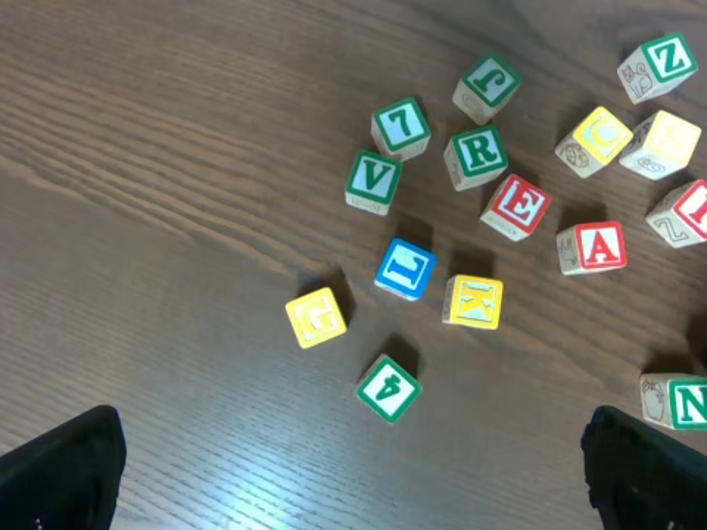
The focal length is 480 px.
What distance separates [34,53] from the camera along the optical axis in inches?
13.82

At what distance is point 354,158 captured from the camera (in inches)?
13.34

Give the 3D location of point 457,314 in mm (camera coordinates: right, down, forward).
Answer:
(64, 30, 294)

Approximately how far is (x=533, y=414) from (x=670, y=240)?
0.497ft

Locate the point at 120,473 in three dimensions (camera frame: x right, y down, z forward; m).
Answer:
(-0.047, 0.042, 0.096)

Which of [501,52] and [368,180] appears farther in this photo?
[501,52]

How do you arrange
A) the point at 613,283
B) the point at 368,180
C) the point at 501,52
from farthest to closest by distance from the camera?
the point at 501,52 → the point at 613,283 → the point at 368,180

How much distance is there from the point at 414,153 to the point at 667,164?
16.4cm

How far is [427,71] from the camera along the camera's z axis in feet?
1.139

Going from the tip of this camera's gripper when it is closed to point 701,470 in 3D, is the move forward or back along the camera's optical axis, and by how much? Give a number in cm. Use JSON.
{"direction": "back", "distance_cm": 2.7}

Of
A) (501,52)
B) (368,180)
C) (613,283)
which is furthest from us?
(501,52)

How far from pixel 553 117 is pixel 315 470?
294mm

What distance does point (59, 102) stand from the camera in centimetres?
34.6

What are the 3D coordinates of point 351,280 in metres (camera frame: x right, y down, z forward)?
(-0.002, 0.011, 0.328)

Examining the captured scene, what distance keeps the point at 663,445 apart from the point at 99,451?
3.80 inches

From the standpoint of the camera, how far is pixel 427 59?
34.8 cm

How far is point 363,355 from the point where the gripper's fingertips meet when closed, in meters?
0.228

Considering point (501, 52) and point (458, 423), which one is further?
point (501, 52)

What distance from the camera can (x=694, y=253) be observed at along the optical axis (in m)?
0.328

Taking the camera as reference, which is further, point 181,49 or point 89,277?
point 181,49

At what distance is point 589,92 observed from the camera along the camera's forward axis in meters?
0.344

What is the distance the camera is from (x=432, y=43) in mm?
350

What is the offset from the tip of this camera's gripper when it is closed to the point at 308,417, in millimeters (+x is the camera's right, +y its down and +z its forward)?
(-28, 67, 221)

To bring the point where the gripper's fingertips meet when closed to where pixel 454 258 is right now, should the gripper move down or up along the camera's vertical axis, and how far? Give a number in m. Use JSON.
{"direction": "up", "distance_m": 0.038}

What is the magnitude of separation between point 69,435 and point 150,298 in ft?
0.869

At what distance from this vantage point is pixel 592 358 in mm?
320

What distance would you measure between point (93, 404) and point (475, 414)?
0.836 ft
